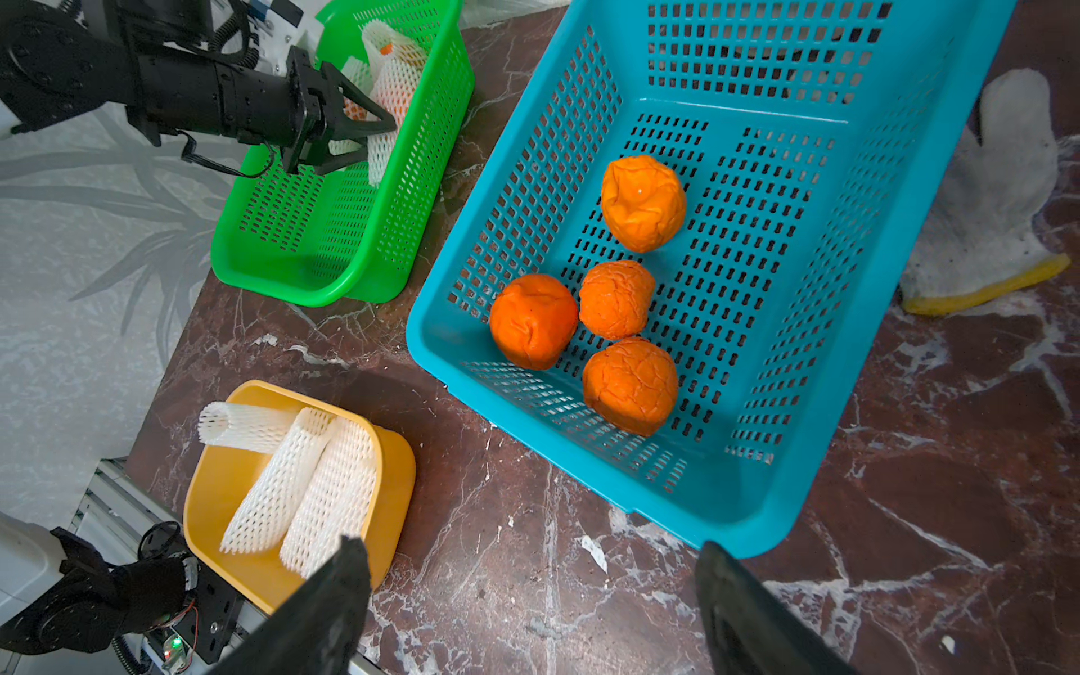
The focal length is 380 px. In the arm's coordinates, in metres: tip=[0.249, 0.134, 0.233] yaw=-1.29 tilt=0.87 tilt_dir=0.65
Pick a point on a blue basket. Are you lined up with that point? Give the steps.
Blue basket: pixel (800, 106)
Where the gripper would land if lowered vertically: (644, 507)
Offset right in the image ≈ 0.152 m
Offset up in the image ≈ 0.288 m
Image right, in the arm's axes = (cos(yaw), sin(yaw)) = (cos(-1.29), sin(-1.29)) = (0.277, -0.961)
Image up, in the arm's axes = (-sin(yaw), cos(yaw)) = (0.961, 0.277)
Move = offset right · image right + offset up · image up = 0.152 · (0.277, -0.961) + 0.288 · (0.961, 0.277) = (0.319, -0.066) m
New position = tip + move = (0.249, 0.134) + (0.319, -0.066) = (0.568, 0.068) m
Length of the move = √(0.319² + (-0.066)²) = 0.326 m
Lined up (within 0.02 m)? 0.326 ≥ 0.02, so no
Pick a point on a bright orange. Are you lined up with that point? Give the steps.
Bright orange: pixel (643, 198)
Where the gripper would land if lowered vertically: (644, 507)
Offset right in the image ≈ 0.025 m
Offset up in the image ≈ 0.214 m
Image right, in the arm's axes = (cos(yaw), sin(yaw)) = (cos(-1.29), sin(-1.29)) = (0.277, -0.961)
Image up, in the arm's axes = (-sin(yaw), cos(yaw)) = (0.961, 0.277)
Move = offset right · image right + offset up · image up = 0.025 · (0.277, -0.961) + 0.214 · (0.961, 0.277) = (0.213, 0.035) m
New position = tip + move = (0.249, 0.134) + (0.213, 0.035) = (0.462, 0.169) m
Length of the move = √(0.213² + 0.035²) = 0.216 m
Lined up (within 0.02 m)? 0.216 ≥ 0.02, so no
